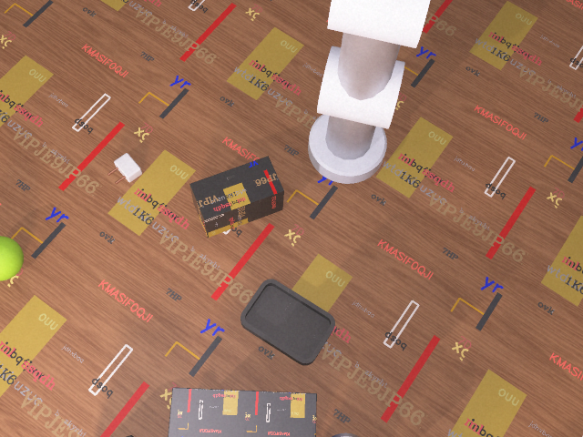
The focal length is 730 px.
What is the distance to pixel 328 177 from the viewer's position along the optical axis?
1.129 m

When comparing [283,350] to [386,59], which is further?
[283,350]

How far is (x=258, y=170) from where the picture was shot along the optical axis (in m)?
1.060

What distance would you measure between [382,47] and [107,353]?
1.827ft

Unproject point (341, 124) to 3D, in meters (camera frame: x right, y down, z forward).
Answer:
(0.070, -0.132, 1.028)

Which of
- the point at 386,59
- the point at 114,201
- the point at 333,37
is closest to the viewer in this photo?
the point at 386,59

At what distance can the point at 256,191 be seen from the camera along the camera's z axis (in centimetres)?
104.7

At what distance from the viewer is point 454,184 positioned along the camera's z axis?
3.754 feet

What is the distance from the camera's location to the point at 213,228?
1.068m

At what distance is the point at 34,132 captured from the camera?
3.770ft

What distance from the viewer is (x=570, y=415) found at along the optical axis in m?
1.014

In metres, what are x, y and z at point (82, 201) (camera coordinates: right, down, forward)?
(-0.316, -0.025, 1.108)

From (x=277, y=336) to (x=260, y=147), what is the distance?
30.5 cm

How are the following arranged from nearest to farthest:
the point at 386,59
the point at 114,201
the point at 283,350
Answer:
the point at 386,59 < the point at 283,350 < the point at 114,201

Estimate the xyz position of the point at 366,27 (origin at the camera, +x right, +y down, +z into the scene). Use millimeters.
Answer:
(80, -204, 783)

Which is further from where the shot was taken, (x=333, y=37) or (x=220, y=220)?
(x=333, y=37)

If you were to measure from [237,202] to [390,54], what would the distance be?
1.031ft

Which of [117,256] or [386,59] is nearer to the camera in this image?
[386,59]

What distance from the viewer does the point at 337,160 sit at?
1113 mm

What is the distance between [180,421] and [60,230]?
0.426 m

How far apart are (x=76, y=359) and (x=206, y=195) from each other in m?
0.290

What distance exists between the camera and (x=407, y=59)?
1.230 meters

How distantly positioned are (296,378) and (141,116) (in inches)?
18.94
